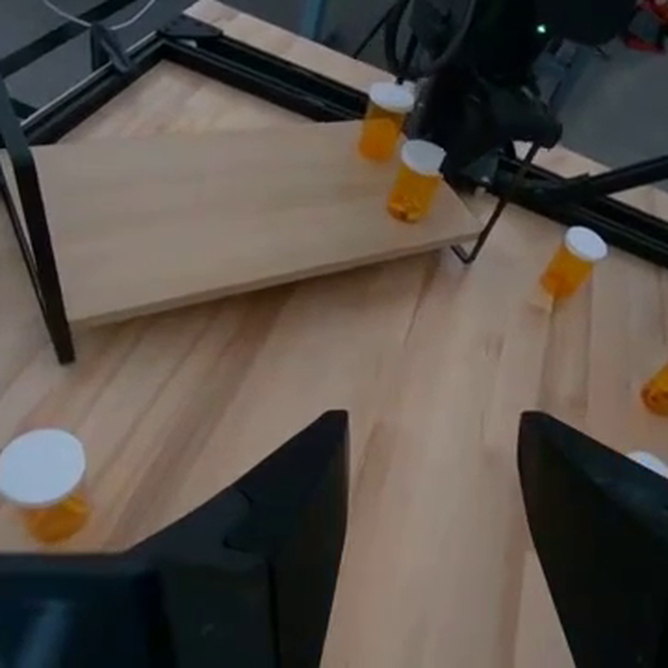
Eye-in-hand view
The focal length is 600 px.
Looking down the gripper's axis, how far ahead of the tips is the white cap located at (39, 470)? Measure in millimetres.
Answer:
That'd be 186 millimetres.
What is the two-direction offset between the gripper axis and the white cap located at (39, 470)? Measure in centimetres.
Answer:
The gripper should go 20.2 centimetres left and 12.3 centimetres down.
